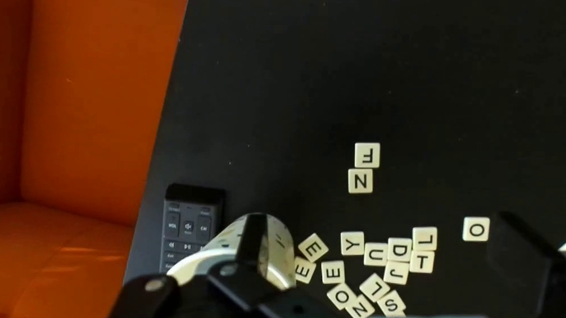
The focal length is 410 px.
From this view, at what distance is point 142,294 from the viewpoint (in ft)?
0.34

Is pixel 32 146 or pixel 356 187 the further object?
pixel 32 146

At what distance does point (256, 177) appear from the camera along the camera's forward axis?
0.34 meters

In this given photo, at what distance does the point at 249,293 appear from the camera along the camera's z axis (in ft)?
0.33

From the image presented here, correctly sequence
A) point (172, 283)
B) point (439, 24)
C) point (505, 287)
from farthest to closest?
point (505, 287), point (439, 24), point (172, 283)

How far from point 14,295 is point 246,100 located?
0.57 metres

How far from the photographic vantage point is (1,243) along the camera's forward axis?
737 millimetres

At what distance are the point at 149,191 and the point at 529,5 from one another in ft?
1.05

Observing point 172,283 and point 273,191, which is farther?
point 273,191

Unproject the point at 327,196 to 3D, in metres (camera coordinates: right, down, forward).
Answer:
(0.036, 0.030, 0.332)

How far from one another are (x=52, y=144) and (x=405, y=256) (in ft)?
2.44

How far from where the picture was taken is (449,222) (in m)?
0.32

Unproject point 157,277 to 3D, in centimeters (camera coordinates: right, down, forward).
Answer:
(-3.3, 3.1, 10.9)

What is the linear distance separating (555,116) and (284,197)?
0.21 m

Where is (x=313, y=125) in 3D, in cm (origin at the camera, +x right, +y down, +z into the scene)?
(2.4, -2.6, 32.3)

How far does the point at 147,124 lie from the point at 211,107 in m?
0.50

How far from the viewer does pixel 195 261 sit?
23.4 cm

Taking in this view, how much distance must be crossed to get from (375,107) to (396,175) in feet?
0.19

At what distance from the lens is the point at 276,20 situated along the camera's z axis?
312 mm

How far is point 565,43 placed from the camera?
0.951ft

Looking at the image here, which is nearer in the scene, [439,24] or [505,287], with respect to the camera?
[439,24]

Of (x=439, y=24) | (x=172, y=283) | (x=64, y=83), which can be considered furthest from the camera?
(x=64, y=83)

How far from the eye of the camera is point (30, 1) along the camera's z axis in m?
0.76
